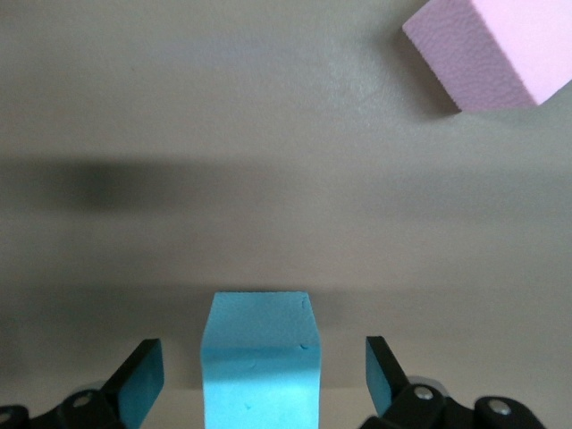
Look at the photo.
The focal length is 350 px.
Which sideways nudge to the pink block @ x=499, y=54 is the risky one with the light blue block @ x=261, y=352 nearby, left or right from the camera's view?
left
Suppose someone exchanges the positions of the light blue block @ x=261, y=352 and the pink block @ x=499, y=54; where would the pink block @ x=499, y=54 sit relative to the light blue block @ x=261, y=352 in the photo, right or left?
left
